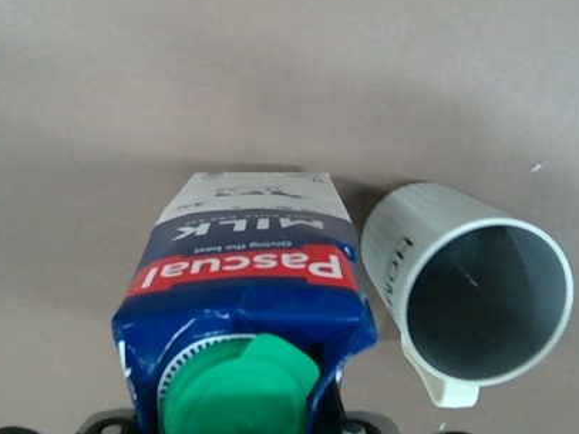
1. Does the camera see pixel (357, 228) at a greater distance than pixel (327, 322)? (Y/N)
Y
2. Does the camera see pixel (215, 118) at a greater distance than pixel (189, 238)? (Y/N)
Y
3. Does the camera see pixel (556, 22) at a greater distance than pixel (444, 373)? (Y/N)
Y
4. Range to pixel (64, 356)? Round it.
34 cm
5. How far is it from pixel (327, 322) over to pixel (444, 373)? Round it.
17 cm
